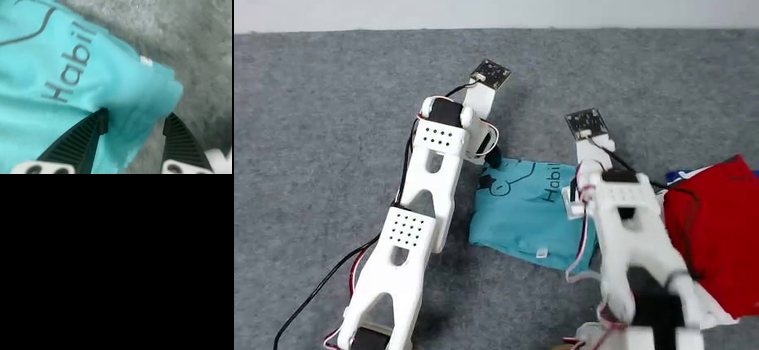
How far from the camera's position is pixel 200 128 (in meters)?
0.150

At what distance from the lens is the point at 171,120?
0.383 feet

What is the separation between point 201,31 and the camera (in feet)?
0.453

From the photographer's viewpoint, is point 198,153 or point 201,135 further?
point 201,135

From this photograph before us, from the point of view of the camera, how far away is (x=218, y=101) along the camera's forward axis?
147mm

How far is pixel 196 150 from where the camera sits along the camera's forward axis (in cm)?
8.7

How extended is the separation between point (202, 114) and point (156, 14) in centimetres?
9.6

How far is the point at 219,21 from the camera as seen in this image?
5.42 inches

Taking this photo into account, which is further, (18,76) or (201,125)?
(201,125)

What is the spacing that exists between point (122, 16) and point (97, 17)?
2.0cm

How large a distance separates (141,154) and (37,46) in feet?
0.413

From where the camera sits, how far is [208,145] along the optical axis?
6.01 inches

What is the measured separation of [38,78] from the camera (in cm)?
12.5

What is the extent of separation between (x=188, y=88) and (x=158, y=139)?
5.3 centimetres

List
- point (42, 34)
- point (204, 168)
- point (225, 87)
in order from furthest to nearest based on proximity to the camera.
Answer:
1. point (225, 87)
2. point (42, 34)
3. point (204, 168)

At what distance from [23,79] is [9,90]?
1.3cm

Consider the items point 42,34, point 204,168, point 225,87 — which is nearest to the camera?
point 204,168

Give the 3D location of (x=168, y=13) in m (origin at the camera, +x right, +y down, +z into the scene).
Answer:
(0.040, -0.061, 0.134)

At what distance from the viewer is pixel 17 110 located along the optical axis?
128 mm

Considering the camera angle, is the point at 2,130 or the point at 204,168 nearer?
the point at 204,168

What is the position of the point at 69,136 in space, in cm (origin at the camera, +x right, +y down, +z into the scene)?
(-2.9, 2.8, 9.4)

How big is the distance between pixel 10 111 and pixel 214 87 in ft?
0.560

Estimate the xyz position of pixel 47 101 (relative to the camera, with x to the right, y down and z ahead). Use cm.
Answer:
(-5.7, 1.1, 12.9)
